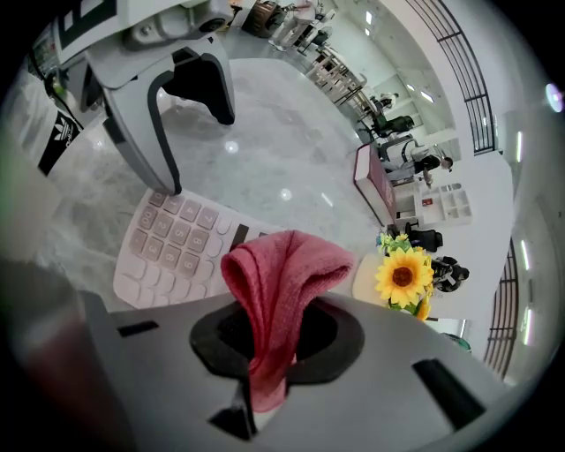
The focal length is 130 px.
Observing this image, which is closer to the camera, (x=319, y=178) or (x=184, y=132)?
(x=184, y=132)

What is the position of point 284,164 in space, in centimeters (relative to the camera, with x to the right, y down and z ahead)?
(0.4, -8.6, 19.1)

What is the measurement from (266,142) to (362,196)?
280 mm

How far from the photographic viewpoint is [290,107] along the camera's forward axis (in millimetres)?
220

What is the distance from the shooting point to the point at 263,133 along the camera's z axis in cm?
17.7

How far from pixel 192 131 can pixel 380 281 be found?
353mm

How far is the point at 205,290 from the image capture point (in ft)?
0.319

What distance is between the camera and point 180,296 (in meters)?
0.087

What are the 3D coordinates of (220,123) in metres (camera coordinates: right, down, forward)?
(-0.082, -0.130, 0.142)

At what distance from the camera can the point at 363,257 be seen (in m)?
0.289

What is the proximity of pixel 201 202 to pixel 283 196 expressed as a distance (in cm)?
10.7

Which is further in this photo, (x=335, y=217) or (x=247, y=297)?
(x=335, y=217)

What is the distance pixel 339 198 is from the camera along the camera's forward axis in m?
0.257

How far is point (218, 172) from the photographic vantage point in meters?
0.139

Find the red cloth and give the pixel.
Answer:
(282, 273)

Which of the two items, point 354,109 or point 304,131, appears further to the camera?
point 354,109

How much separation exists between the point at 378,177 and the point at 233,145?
1.135ft

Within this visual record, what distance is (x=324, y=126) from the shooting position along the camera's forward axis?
0.271m
